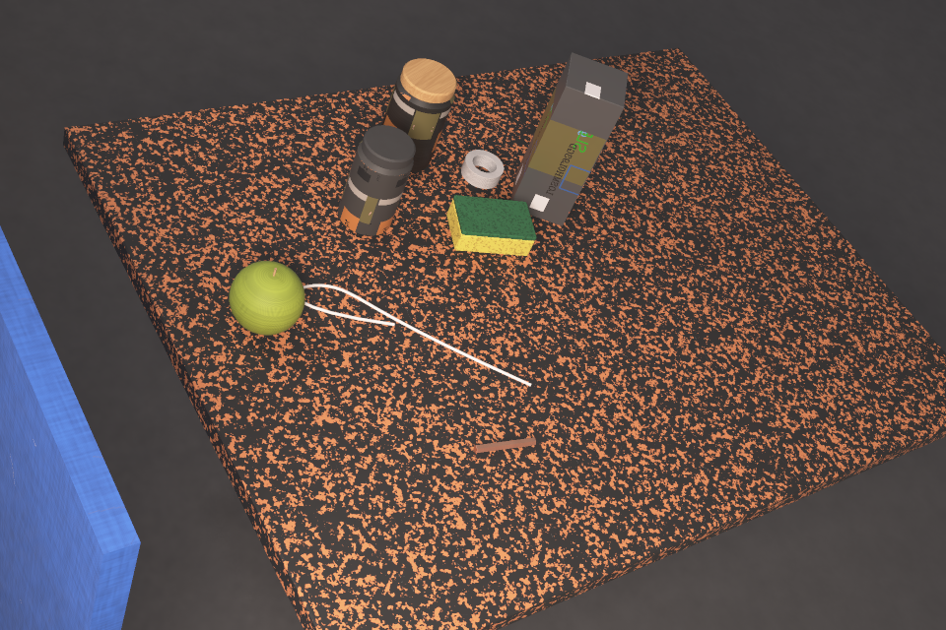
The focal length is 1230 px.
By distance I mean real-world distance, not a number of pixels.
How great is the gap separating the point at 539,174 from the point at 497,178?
7.1 cm

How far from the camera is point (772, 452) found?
4.626 ft

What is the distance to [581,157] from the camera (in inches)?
57.81

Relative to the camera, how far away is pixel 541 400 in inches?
53.25

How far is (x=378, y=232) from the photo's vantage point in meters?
1.43

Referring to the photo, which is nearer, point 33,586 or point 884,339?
point 33,586

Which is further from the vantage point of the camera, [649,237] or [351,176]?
[649,237]

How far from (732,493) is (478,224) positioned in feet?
1.39

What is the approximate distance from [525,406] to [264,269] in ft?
1.04

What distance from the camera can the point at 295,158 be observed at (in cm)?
147.8

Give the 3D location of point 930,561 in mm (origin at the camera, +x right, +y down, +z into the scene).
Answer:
(827, 446, 2227)

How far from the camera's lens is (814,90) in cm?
315.5

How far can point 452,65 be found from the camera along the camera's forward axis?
274.4 centimetres

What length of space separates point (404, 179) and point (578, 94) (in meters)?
0.22

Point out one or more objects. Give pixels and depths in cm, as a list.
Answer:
- sponge [491,225]: 145.8 cm

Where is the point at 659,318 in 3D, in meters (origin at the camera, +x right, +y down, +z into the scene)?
(0.227, 0.004, 1.497)

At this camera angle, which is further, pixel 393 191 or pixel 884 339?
pixel 884 339

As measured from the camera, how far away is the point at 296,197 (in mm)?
1437
